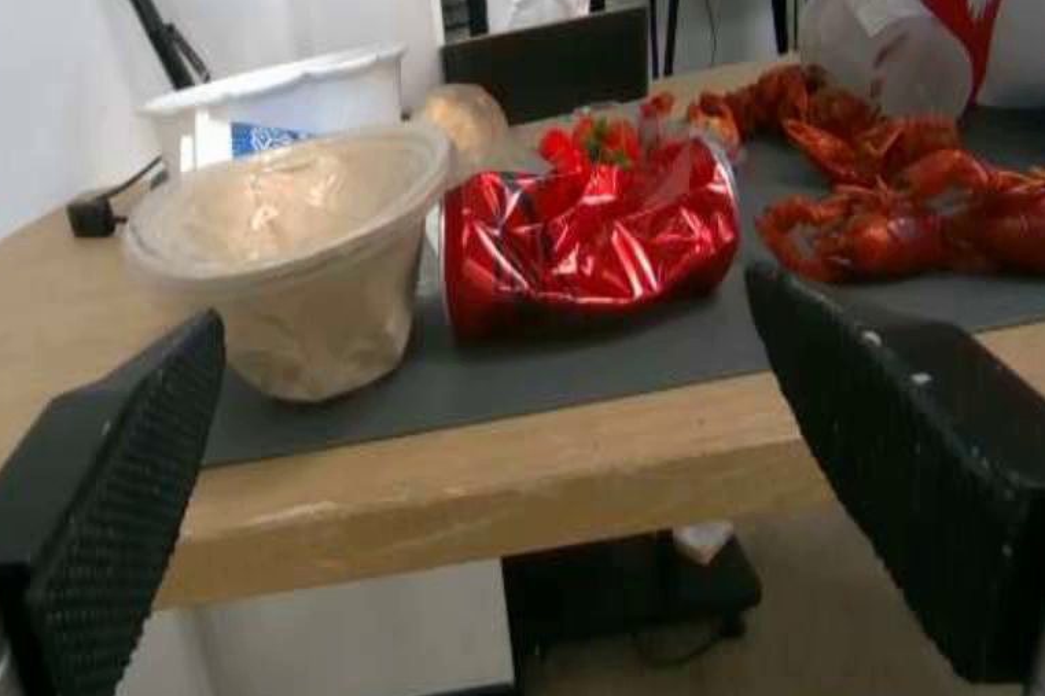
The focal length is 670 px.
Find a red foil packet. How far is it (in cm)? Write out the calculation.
Position in the image: (592, 243)
Opposite edges: (442, 264), (736, 214)
Size in pixels = sqrt((736 - 442)**2 + (264 - 214)**2) = 298 px
Actual size ~ 12.5 cm
Depth = focal length * actual size / size in pixels = 670 * 12.5 / 298 = 28.1 cm
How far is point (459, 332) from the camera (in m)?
0.298
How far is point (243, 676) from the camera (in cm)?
104.1
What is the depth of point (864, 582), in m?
1.155
